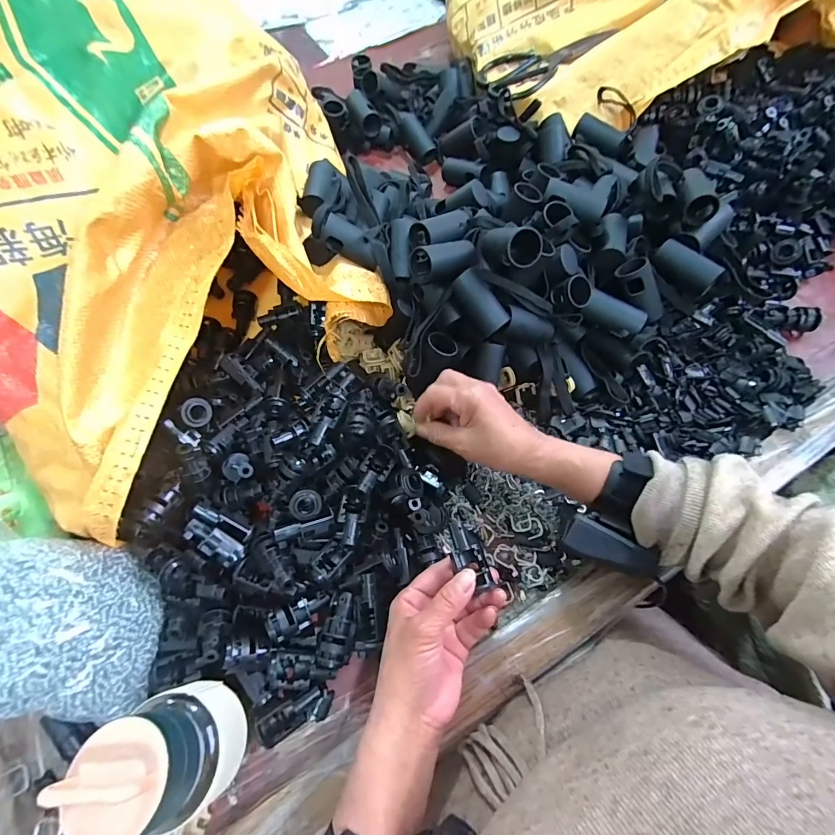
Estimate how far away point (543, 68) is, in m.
0.55
